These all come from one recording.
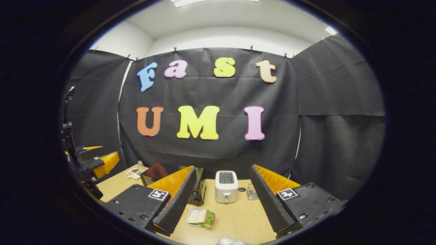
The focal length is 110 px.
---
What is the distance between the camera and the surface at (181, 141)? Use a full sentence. The range from the camera to the surface at (181, 141) is 857 millimetres.
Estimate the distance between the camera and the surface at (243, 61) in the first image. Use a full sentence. From where the picture was taken, the surface at (243, 61) in the first image is about 847 millimetres away.
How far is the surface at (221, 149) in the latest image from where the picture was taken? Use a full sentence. Along the camera's viewing axis, the surface at (221, 149) in the latest image is 833 millimetres out.
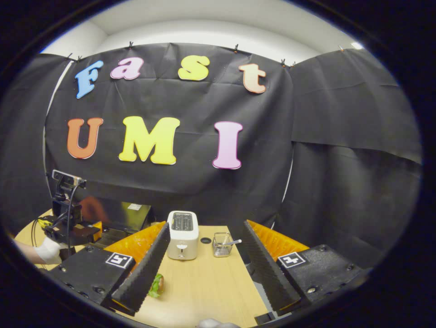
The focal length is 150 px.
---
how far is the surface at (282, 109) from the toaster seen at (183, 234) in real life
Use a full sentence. A string stretched from the toaster seen at (183, 234) to the surface at (282, 109) would measure 976 millimetres.
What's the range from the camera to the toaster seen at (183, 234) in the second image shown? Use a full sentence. From the lens, the toaster seen at (183, 234) in the second image shown is about 423 millimetres away.
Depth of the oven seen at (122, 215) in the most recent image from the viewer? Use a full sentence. The depth at the oven seen at (122, 215) in the most recent image is 405 millimetres.
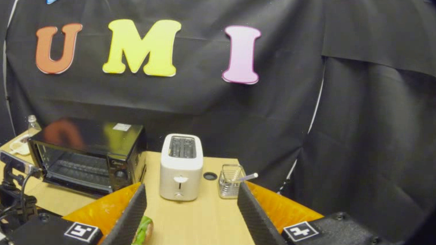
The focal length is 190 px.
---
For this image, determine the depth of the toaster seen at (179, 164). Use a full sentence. From the lens, the toaster seen at (179, 164) is about 457 millimetres away.
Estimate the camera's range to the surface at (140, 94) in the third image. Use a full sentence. Relative to the camera, the surface at (140, 94) in the third image sits at a depth of 753 millimetres.
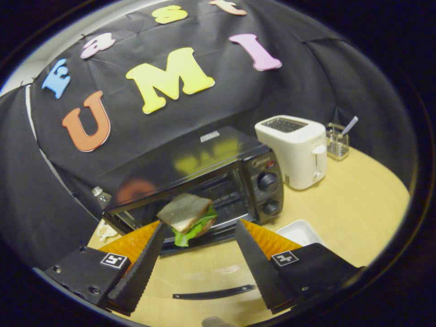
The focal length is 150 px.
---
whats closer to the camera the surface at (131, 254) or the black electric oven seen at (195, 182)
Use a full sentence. The nearer to the camera, of the surface at (131, 254) and the black electric oven seen at (195, 182), is the surface at (131, 254).
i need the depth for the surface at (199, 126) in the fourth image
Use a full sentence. The distance between the lens and the surface at (199, 126) in the fourth image is 593 millimetres.
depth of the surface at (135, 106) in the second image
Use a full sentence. The surface at (135, 106) in the second image has a depth from the camera of 694 millimetres.
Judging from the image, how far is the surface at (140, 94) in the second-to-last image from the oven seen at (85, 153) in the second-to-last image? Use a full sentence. The distance from the surface at (140, 94) in the second-to-last image to the oven seen at (85, 153) in the second-to-last image is 458 millimetres.
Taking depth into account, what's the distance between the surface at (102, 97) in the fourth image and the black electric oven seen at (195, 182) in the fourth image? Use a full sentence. distance from the surface at (102, 97) in the fourth image to the black electric oven seen at (195, 182) in the fourth image is roughly 698 millimetres
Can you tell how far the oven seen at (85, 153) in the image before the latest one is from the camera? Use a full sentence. Looking through the camera, the oven seen at (85, 153) in the image before the latest one is about 360 millimetres away.
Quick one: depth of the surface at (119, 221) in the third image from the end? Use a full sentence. The depth of the surface at (119, 221) in the third image from the end is 370 millimetres.
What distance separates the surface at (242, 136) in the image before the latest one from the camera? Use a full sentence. The camera sees the surface at (242, 136) in the image before the latest one at a depth of 870 millimetres.
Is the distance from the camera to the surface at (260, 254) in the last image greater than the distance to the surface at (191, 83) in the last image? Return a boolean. False
